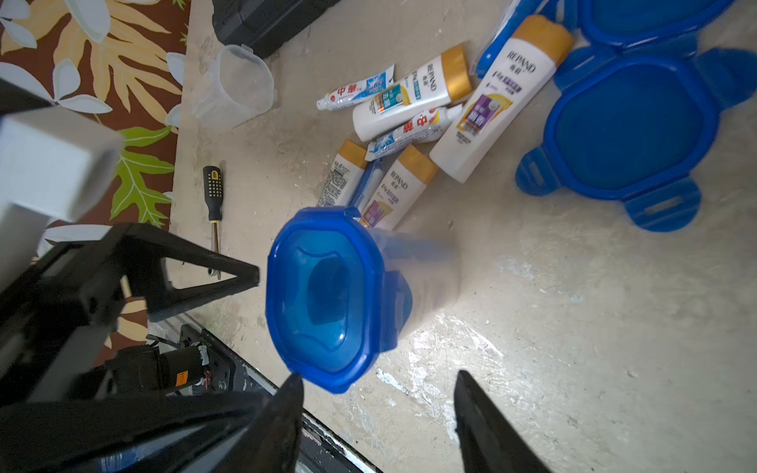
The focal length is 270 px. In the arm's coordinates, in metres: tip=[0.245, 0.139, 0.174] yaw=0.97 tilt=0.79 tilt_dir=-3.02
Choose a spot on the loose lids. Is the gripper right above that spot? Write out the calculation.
Loose lids: pixel (627, 127)
Spot straight below the gripper: (482, 316)
Offset right in the image ~ 0.098 m
Offset up in the image ~ 0.126 m
Image right, in the arm's axes = (cos(yaw), sin(yaw)) = (cos(0.97), sin(0.97)) = (0.565, 0.825)
Image up, in the arm's axes = (-sin(yaw), cos(yaw)) = (-0.825, 0.565)
Move = offset right * image right + offset up * image up = 0.098 * (0.565, 0.825) + 0.126 * (-0.825, 0.565) = (-0.049, 0.152) m
Goal = tip + move = (0.245, 0.139) + (-0.049, 0.152) = (0.196, 0.291) m
Length of the move = sqrt((-0.049)**2 + 0.152**2) = 0.160 m
Lined up (within 0.02 m)? 0.160 >= 0.02, so no
